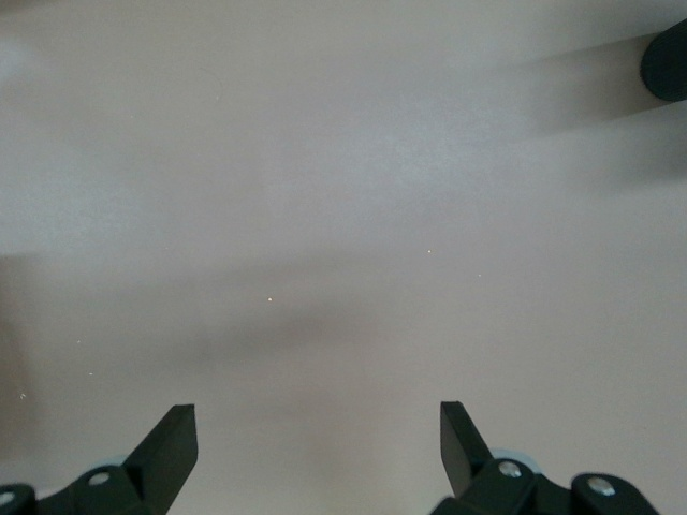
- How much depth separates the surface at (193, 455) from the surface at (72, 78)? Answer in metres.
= 0.425
